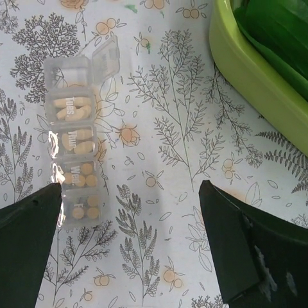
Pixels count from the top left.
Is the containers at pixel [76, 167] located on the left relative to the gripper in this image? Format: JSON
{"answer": true}

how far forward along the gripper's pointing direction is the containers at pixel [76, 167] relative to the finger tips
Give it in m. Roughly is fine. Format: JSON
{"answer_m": 0.06}

